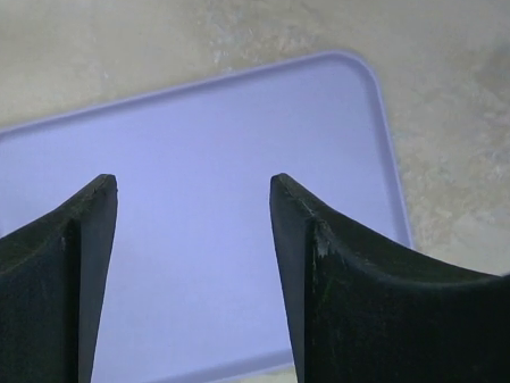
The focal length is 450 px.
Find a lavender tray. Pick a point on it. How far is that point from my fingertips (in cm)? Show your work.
Where the fingertips would meet: at (192, 181), depth ≈ 15.0 cm
Lavender tray: at (194, 318), depth ≈ 33.9 cm
Ahead = object depth - fingertip depth = 33.9 - 15.0 = 18.9 cm
Right of the fingertips ≈ 0.0 cm
Down from the fingertips ≈ 12.5 cm
Straight-line distance = √(ahead² + right² + down²) = √(18.9² + 0.0² + 12.5²) = 22.7 cm
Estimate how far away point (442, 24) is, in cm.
33.1
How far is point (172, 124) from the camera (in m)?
0.332
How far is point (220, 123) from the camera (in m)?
0.332
